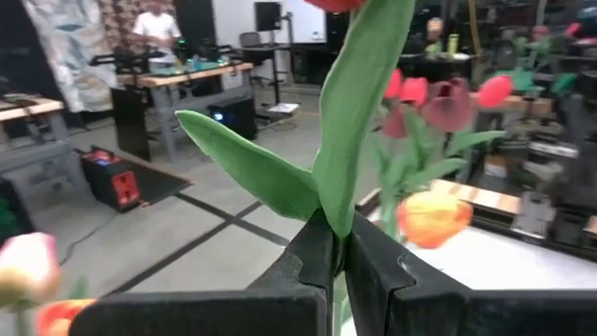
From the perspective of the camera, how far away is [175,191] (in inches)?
108.68

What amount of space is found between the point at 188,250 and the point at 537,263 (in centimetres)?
188.7

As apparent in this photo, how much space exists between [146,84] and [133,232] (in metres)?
1.54

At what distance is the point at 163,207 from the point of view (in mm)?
2533

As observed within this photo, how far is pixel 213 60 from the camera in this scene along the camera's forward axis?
375.0 cm

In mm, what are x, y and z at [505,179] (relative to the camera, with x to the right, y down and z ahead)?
(1403, 80, 2115)

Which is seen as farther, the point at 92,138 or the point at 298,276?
the point at 92,138

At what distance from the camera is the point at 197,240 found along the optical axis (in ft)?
6.97

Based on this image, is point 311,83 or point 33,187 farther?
point 311,83

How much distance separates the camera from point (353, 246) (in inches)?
3.23

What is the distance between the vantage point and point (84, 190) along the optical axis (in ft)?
8.81

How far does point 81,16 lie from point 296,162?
144.59 inches

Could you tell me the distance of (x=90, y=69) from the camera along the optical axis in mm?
4590

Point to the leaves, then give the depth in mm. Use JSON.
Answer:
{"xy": [248, 163], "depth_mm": 112}

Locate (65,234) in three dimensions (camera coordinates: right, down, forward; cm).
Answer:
(-162.4, 46.4, 226.2)

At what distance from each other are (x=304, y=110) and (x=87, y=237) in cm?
340.5

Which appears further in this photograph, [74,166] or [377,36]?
[74,166]

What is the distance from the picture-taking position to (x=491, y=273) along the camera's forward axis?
541 millimetres
